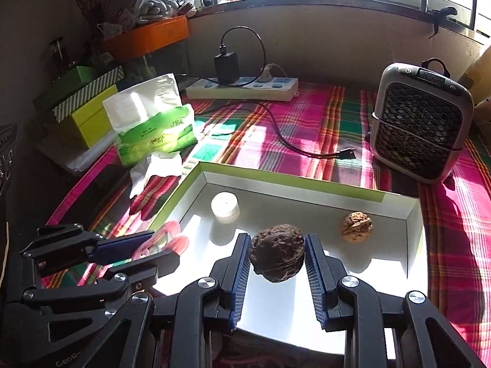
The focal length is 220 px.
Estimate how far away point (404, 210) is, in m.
0.20
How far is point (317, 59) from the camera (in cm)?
49.8
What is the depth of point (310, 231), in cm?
21.1
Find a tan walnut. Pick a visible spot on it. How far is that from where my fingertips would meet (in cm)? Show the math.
Where the fingertips would meet: pixel (276, 245), depth ~ 12.9 cm
Tan walnut: pixel (357, 227), depth ~ 18.6 cm
Ahead = object depth - fingertip depth = 18.6 - 12.9 = 5.7 cm
Right of the fingertips ~ 7.1 cm
Down from the fingertips ~ 0.2 cm
Distance = sqrt(ahead**2 + right**2 + down**2) = sqrt(5.7**2 + 7.1**2 + 0.2**2) = 9.1 cm
